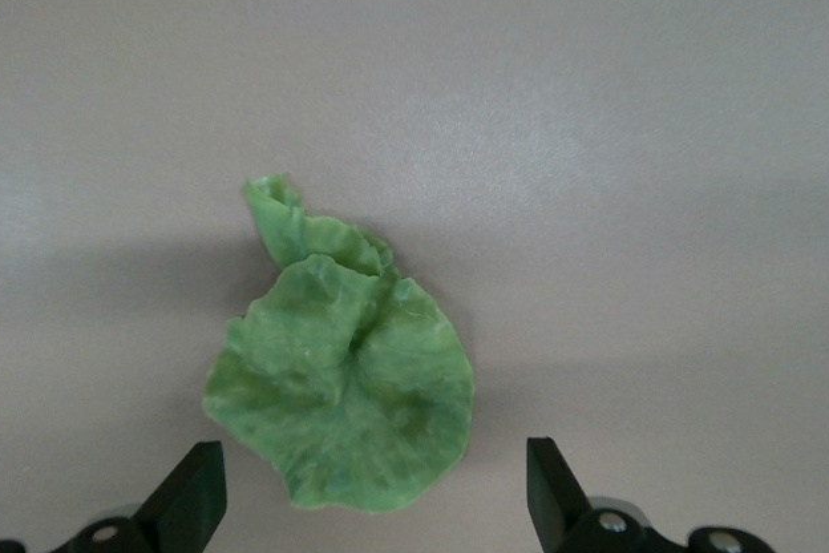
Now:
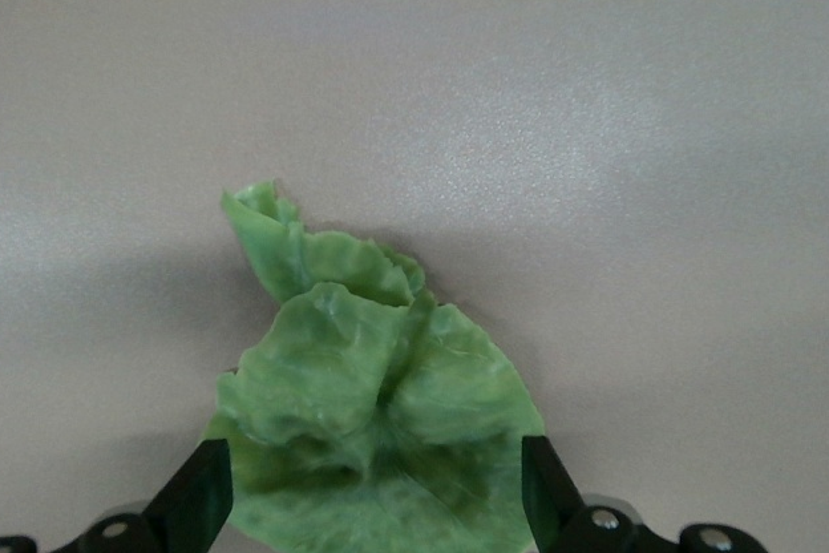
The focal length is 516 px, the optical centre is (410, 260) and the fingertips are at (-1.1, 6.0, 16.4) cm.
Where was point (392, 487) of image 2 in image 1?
[356, 410]
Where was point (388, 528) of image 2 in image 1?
[350, 442]
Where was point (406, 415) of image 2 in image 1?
[370, 357]
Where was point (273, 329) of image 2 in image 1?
[275, 286]
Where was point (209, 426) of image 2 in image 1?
[216, 359]
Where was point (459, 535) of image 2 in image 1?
[403, 448]
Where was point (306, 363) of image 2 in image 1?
[299, 313]
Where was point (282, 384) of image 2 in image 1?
[279, 328]
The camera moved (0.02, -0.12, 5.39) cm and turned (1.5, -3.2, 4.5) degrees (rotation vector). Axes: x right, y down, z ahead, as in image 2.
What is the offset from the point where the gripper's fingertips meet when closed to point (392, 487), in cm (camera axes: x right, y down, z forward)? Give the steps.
Same point in image 1: (356, 410)
Lens distortion: small
Corrected for the turn = (356, 410) rotated by (-1.5, 3.2, -4.5) degrees = (397, 427)
Disparity in y = 427 - 487 = -60 px
Pixels from centre = 427 - 260 = 167 px
Depth = (focal length * move down - pixels from centre * move ahead) / disparity = (516 * (-0.12) - 167 * 5.39) / (-60) = (-61.92 - 900.13) / (-60) = -962.05 / (-60) = 16.0 cm
Right of the camera = (x - centre x) * depth / focal length = (392 - 410) * 16.0 / 516 = -0.6 cm
Down from the camera = (y - centre y) * depth / focal length = (487 - 260) * 16.0 / 516 = 7.0 cm
Offset = (right, down, depth) - fingertips = (-0.6, 7.0, 16.0) - (-1.1, 6.0, 16.4) = (0.5, 1.0, -0.4) cm
Is that point where the fingertips would close? maybe
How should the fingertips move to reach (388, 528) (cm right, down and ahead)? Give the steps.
Same point in image 1: (350, 442)
Lens distortion: small
Corrected for the turn = (350, 442) rotated by (-1.5, 3.2, -4.5) degrees = (394, 460)
Disparity in y = 460 - 528 = -68 px
Pixels from centre = 460 - 260 = 200 px
Depth = (focal length * move down - pixels from centre * move ahead) / disparity = (516 * (-0.12) - 200 * 5.39) / (-68) = (-61.92 - 1078) / (-68) = -1139.92 / (-68) = 16.8 cm
Right of the camera = (x - centre x) * depth / focal length = (388 - 410) * 16.8 / 516 = -0.7 cm
Down from the camera = (y - centre y) * depth / focal length = (528 - 260) * 16.8 / 516 = 8.7 cm
Offset = (right, down, depth) - fingertips = (-0.7, 8.7, 16.8) - (-1.1, 6.0, 16.4) = (0.4, 2.7, 0.4) cm
Is that point where the fingertips would close? no
